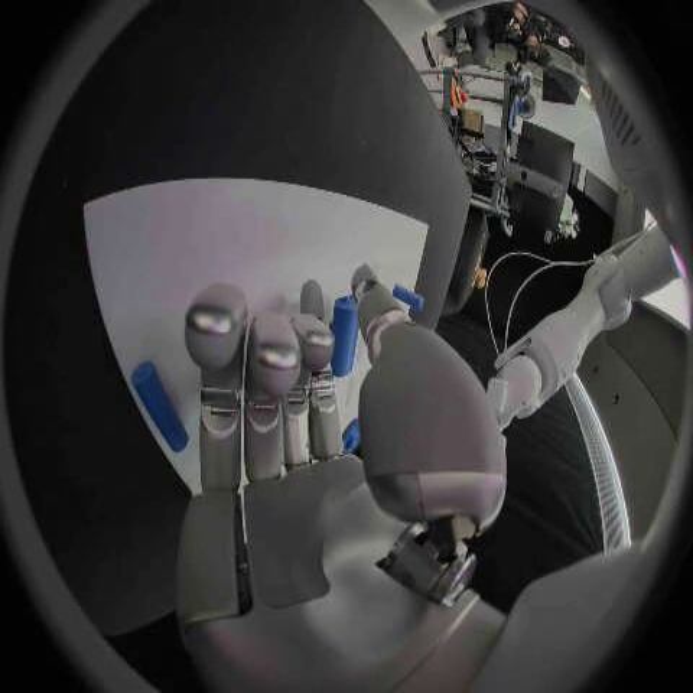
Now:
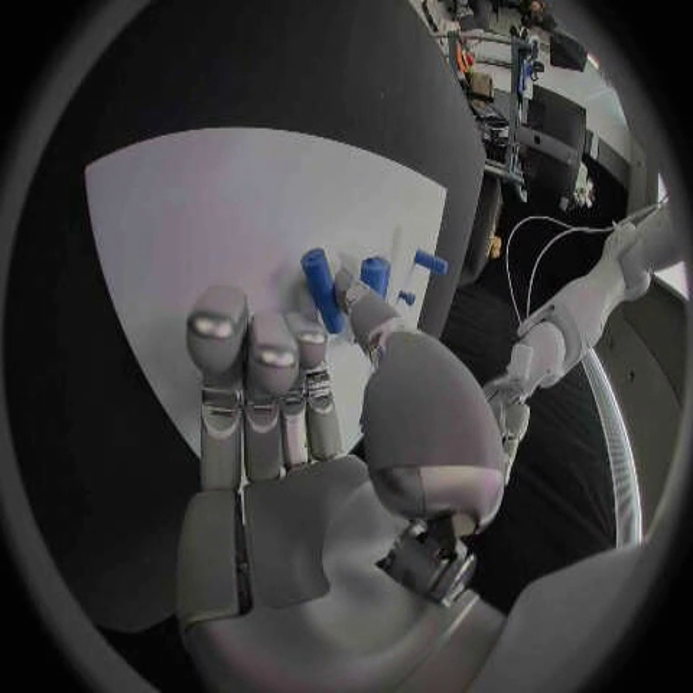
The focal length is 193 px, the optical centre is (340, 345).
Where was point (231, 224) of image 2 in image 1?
[221, 263]
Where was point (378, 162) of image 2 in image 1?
[360, 206]
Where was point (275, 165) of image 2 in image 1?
[262, 211]
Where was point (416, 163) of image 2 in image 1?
[398, 204]
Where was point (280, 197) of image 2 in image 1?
[266, 240]
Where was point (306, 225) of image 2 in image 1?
[288, 266]
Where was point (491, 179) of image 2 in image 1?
[478, 213]
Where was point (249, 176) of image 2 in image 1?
[238, 221]
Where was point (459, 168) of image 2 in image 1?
[443, 206]
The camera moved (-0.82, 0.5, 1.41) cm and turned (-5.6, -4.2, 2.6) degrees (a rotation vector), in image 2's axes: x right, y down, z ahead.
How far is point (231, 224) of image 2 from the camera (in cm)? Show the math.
In image 1: (221, 263)
Lens distortion: too large to triangulate
Depth by eye ≈ 8.2 cm
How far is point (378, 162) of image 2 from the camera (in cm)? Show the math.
In image 1: (360, 206)
Lens distortion: too large to triangulate
Depth by eye ≈ 13.3 cm
